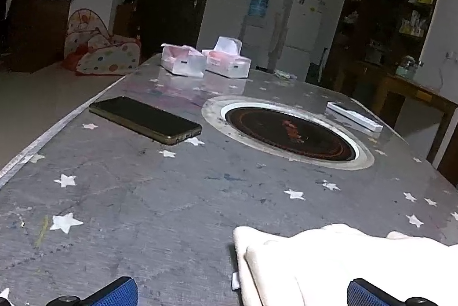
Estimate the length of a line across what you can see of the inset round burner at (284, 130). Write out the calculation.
True size ≈ 24.4 cm
Endpoints: (226, 112), (355, 153)
Size in the image = sqrt((355 - 226)^2 + (153 - 112)^2) = 135 px
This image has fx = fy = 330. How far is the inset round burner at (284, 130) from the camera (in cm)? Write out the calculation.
Depth = focal length * true size / size in the image = 330 * 24.4 / 135 = 59.6 cm
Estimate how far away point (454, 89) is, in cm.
220.0
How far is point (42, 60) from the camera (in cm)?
305.2
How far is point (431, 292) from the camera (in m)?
0.239
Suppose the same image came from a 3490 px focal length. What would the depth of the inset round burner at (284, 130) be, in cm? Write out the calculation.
Depth = focal length * true size / size in the image = 3490 * 24.4 / 135 = 630.8 cm
